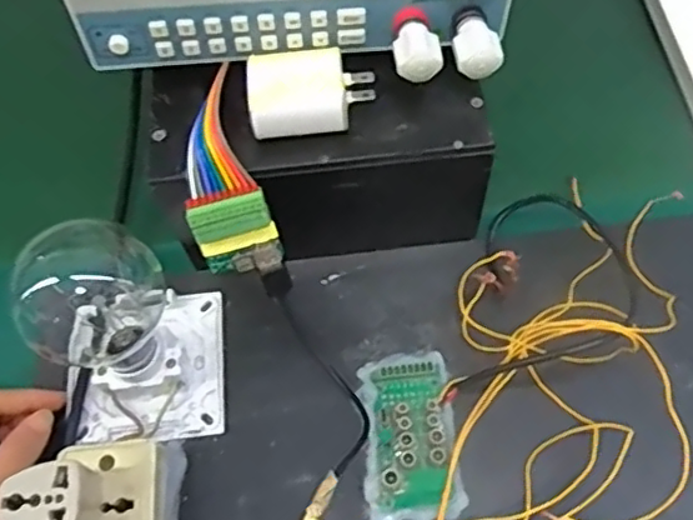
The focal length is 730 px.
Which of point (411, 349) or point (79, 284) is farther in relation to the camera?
point (411, 349)

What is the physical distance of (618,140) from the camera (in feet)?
1.610

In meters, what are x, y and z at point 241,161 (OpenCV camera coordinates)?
(-0.054, -0.051, 0.381)

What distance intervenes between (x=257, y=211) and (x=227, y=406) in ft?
0.392

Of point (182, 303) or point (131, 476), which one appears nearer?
point (131, 476)

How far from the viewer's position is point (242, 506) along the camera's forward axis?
0.402 meters

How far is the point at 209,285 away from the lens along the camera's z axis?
1.491 ft

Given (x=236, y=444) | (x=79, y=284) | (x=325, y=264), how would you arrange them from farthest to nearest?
(x=325, y=264), (x=236, y=444), (x=79, y=284)

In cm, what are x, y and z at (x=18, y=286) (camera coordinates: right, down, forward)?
(-14.3, 1.2, 32.8)

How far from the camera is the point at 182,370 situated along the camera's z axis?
42.8cm

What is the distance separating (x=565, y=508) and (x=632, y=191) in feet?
0.718

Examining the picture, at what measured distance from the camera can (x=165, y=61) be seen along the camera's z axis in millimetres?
381

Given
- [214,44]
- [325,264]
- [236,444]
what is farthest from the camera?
[325,264]

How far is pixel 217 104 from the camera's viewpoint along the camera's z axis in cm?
38.1

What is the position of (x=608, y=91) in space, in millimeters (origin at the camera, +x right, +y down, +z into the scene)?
(185, -118, 505)

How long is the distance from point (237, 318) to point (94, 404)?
0.094 meters

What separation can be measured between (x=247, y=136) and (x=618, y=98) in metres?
0.277

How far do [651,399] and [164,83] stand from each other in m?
0.323

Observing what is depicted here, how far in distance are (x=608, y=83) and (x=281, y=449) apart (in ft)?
1.099

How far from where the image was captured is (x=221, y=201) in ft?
1.243

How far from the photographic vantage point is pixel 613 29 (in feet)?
1.737

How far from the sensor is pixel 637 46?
1.723 feet

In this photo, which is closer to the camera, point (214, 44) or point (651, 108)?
point (214, 44)
